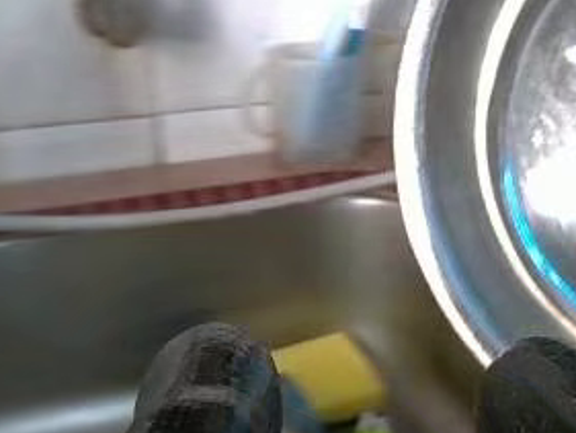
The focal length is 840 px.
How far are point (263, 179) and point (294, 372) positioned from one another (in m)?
0.135

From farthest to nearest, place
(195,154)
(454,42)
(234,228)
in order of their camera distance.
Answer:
(195,154)
(234,228)
(454,42)

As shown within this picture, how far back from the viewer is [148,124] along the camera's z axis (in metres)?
0.607

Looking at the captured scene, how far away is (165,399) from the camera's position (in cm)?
8.0

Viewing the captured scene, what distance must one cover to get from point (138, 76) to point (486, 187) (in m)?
0.444

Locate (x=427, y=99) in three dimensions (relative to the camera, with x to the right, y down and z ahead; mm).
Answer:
(30, -25, 178)

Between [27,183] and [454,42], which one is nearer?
[454,42]

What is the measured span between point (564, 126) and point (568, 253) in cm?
2.8

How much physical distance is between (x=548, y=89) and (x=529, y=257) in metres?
0.037

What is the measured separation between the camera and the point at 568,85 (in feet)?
0.586

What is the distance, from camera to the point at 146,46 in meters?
0.589

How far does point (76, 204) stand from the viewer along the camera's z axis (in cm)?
54.7

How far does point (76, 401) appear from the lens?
1.826 feet

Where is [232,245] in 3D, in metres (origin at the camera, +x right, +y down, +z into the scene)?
(-0.037, 0.020, 0.560)

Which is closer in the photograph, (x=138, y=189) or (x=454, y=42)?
(x=454, y=42)

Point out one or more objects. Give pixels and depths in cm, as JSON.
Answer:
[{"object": "yellow sponge", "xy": [333, 376], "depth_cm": 57.2}]

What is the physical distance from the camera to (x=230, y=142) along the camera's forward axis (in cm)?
62.9

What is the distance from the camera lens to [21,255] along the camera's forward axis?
1.702 ft
